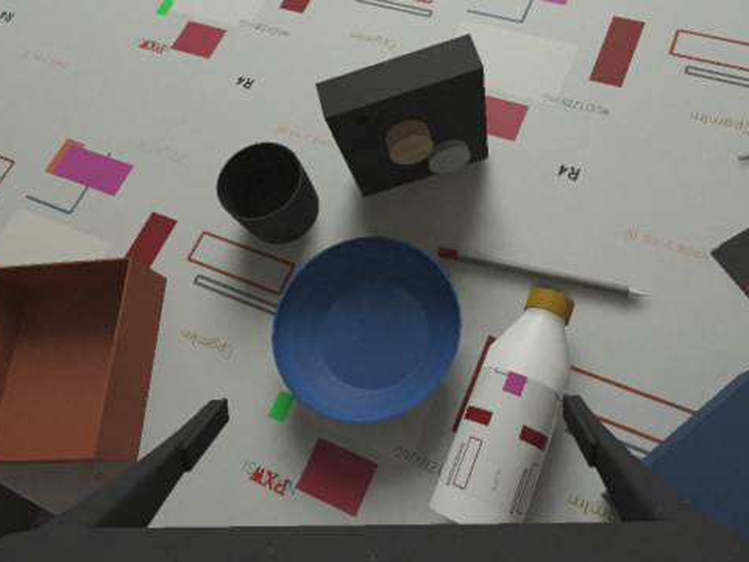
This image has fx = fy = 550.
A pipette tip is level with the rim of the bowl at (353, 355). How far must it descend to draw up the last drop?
Approx. 2.6 centimeters.
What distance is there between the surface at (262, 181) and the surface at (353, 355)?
Approx. 16.8 centimeters.
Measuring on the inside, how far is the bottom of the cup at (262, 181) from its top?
Approx. 4.2 centimeters.
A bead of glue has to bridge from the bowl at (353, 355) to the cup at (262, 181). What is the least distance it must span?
Approx. 3.8 centimeters.
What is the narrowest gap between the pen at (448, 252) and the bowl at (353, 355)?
Approx. 2.3 centimeters.
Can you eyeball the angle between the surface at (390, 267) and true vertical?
Approx. 53 deg.
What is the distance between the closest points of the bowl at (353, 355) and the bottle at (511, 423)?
Approx. 1.8 centimeters.
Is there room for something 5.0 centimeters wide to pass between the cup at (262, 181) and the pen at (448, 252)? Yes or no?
Yes.
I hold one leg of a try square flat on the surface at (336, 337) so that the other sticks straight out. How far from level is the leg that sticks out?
Approx. 90 deg.
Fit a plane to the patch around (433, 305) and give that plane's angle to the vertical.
Approx. 55 deg.
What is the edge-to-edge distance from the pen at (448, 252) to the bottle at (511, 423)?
Approx. 2.2 centimeters.
